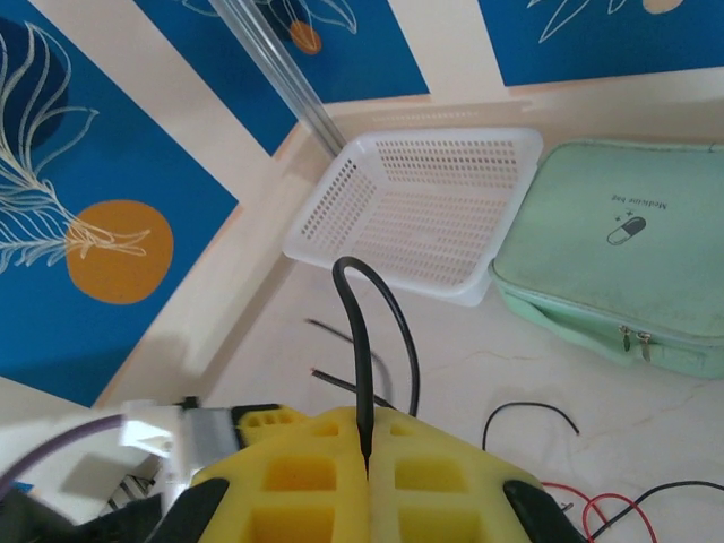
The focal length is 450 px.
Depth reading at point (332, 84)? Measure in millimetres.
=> Maybe 798mm.
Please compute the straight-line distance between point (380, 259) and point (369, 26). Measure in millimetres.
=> Close to 348mm.
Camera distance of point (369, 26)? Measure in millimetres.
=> I'd estimate 646mm.
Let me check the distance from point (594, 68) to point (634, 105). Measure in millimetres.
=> They're about 70mm apart.
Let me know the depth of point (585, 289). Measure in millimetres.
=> Close to 443mm.
